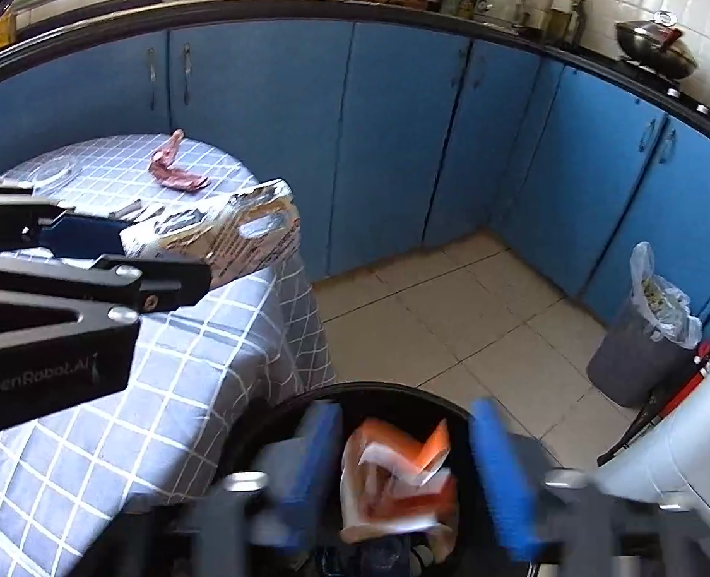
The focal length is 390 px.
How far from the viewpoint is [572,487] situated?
0.212 ft

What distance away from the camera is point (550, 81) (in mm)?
993

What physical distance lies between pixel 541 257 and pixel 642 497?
970 mm

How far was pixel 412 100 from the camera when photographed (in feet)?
2.860

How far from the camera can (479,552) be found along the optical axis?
26.8 centimetres

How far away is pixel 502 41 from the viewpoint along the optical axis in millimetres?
868

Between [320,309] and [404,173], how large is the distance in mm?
439

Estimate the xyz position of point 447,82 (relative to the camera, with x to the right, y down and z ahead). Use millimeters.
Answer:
(223, -537, 883)

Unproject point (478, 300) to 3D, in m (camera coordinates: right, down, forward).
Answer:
(0.384, 0.035, 1.173)

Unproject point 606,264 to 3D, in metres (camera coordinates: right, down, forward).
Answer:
(0.789, -0.085, 1.039)

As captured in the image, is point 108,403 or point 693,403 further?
point 693,403

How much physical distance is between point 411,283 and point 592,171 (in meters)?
0.678

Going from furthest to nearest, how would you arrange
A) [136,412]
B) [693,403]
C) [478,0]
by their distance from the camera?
1. [478,0]
2. [693,403]
3. [136,412]

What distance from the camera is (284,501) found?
0.245ft

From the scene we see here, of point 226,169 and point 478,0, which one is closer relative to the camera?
point 226,169

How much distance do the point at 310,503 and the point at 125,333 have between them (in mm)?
55

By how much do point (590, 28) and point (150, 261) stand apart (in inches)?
73.12

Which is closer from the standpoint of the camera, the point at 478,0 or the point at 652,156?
the point at 652,156

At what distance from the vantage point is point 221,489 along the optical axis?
0.253 feet

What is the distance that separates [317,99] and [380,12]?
0.236 metres

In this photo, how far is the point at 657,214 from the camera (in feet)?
2.757

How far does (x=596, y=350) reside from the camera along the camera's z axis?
987 millimetres

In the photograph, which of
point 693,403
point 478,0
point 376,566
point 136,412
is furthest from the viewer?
point 478,0
